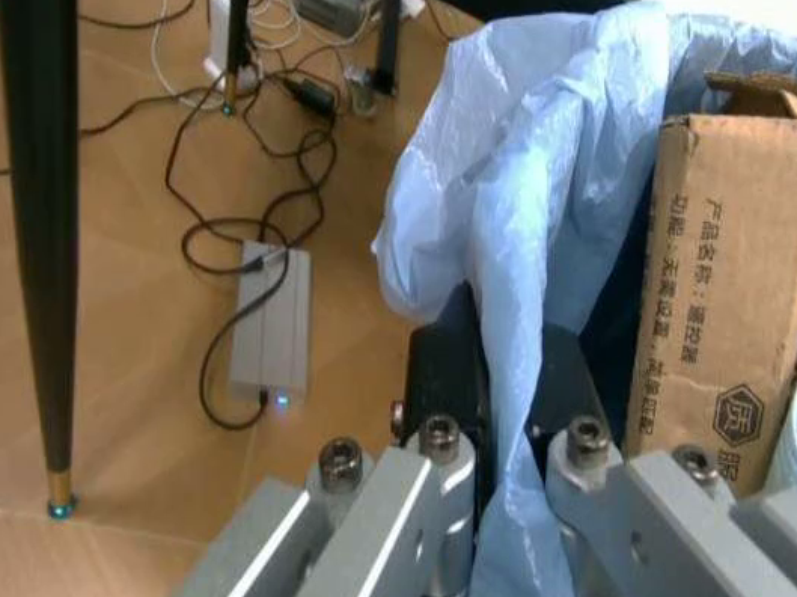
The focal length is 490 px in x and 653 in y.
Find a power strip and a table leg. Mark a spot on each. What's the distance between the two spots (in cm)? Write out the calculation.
Power strip: at (268, 326), depth ≈ 91.1 cm
Table leg: at (35, 222), depth ≈ 42.4 cm
Gap in the image plane ≈ 8.3 cm
Depth gap = 91.1 − 42.4 = 48.7 cm
Straight-line distance = √(gap in the image plane² + depth gap²) = √(8.3² + 48.7²) = 49.4 cm
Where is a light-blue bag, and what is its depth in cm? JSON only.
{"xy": [525, 177], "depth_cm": 10.5}
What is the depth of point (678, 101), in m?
0.145
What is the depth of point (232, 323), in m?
0.896
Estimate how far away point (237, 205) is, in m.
1.044
